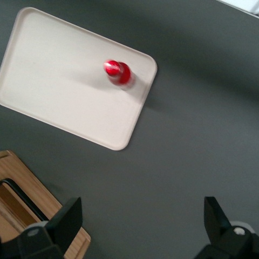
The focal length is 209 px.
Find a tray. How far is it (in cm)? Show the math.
Position in the image: (48, 91)
Edges: (5, 51), (142, 107)
Apparent size = √((142 - 5)² + (107 - 51)²) = 148 px
Physical size ≈ 38.9 cm
Distance = focal length · physical size / apparent size = 209 · 38.9 / 148 = 54.9 cm
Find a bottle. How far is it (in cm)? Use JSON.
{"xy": [117, 71], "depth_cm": 38.3}
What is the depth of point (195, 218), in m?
0.594
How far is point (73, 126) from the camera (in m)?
0.563
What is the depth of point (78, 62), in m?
0.547
